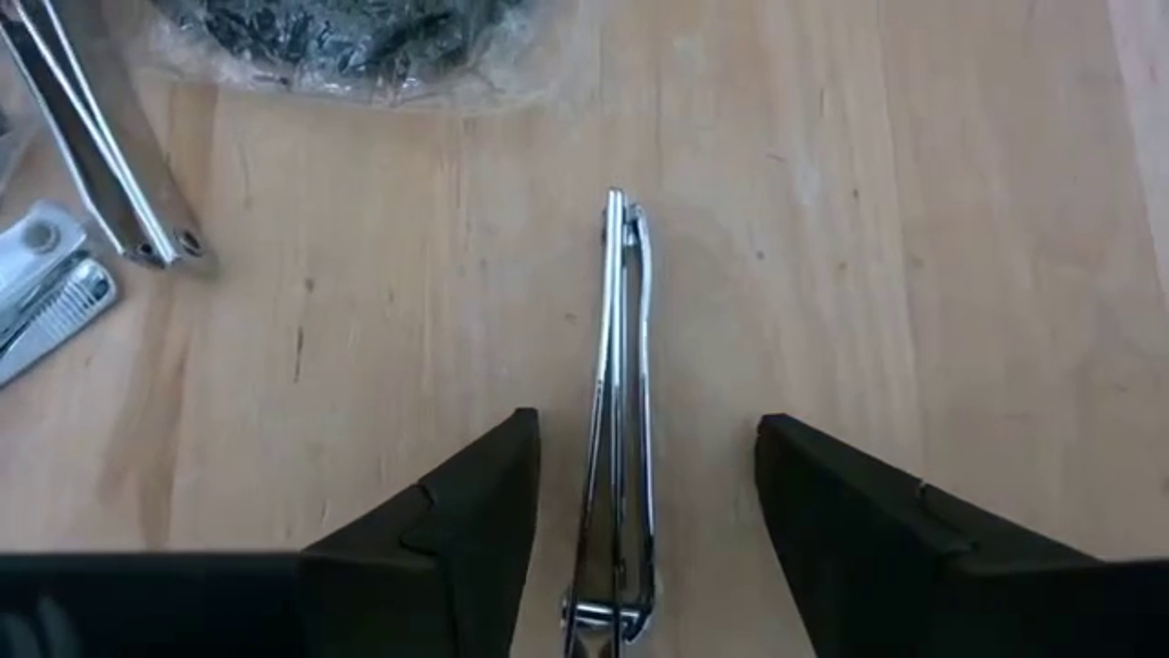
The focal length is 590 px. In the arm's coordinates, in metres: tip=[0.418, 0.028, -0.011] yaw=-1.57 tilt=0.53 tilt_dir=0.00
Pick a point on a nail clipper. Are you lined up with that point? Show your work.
Nail clipper: pixel (618, 421)
Spot straight below the gripper: (643, 432)
Offset right in the image ≈ -0.005 m
Offset up in the image ≈ 0.001 m
Image right, in the arm's axes = (cos(yaw), sin(yaw)) = (cos(-1.57), sin(-1.57)) = (0.001, -1.000)
Image up, in the arm's axes = (-sin(yaw), cos(yaw)) = (1.000, 0.001)
Move = offset right · image right + offset up · image up = -0.005 · (0.001, -1.000) + 0.001 · (1.000, 0.001) = (0.001, 0.005) m
New position = tip + move = (0.418, 0.028) + (0.001, 0.005) = (0.419, 0.033) m
Length of the move = √(0.001² + 0.005²) = 0.005 m
Lined up (within 0.02 m)? 0.005 < 0.02, so yes
